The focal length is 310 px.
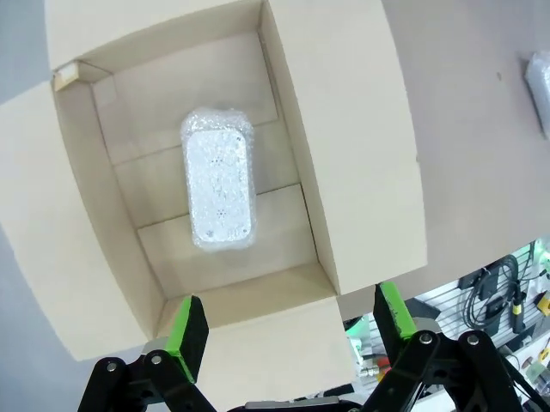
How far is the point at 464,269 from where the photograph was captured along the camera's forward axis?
0.510 metres

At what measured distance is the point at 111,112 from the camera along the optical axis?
36.9 centimetres

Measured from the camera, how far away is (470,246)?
496 mm

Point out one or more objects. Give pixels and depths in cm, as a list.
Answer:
- cardboard box (344, 163): 31.6 cm

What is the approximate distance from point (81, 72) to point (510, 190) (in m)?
0.716

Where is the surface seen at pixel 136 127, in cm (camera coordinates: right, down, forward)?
(-18.4, -11.0, 38.0)

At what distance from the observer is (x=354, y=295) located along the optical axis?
49.4 cm

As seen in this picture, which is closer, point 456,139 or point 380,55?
point 380,55

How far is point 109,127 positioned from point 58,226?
155mm

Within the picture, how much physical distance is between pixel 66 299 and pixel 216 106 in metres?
0.314

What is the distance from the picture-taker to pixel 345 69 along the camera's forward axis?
0.288 m

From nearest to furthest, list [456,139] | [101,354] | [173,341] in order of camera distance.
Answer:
[173,341]
[101,354]
[456,139]

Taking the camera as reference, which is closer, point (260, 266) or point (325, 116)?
point (325, 116)

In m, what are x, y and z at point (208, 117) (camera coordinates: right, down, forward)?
(-0.075, -0.106, 0.343)

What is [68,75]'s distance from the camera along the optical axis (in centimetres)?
25.6

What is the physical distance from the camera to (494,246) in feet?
1.655

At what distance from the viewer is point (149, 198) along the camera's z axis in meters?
0.409

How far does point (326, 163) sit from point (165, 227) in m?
0.245
